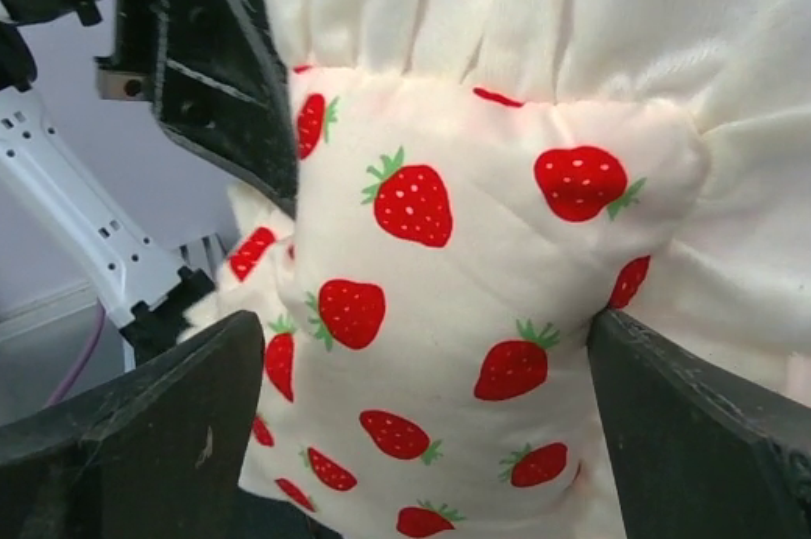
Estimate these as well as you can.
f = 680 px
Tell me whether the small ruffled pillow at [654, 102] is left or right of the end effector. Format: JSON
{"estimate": "right"}
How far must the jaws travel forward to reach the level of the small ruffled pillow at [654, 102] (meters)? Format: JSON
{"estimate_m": 0.022}
